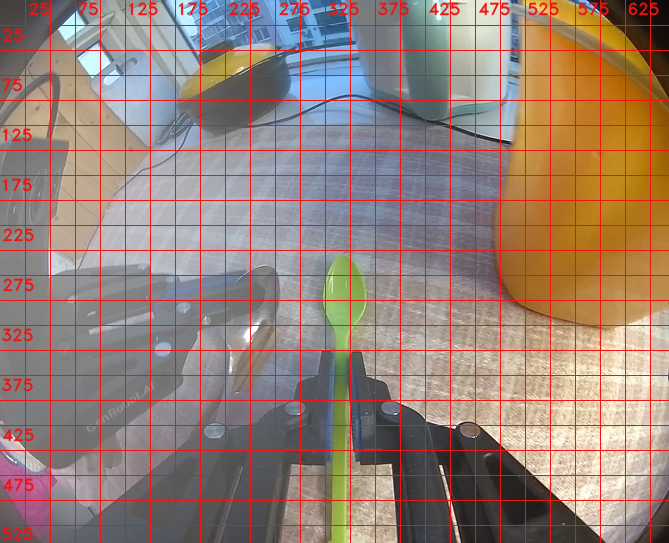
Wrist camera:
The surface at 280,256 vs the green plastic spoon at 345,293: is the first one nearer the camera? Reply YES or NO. NO
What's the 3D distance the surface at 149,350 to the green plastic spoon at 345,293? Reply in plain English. The distance is about 10.0 cm.
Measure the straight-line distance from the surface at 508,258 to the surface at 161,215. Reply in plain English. Roughly 32.0 cm in a straight line.
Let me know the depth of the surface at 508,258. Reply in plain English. Roughly 11.1 cm from the viewpoint.
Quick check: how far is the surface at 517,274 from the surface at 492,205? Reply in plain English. About 6.6 cm, straight-line.
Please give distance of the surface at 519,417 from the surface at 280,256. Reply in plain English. That's roughly 17.5 cm.
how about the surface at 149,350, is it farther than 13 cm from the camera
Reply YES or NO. NO
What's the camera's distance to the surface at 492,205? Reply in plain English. Close to 14.6 cm.
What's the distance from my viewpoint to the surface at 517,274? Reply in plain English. Roughly 10.7 cm.
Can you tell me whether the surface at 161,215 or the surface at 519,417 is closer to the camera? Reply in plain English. The surface at 519,417 is closest.
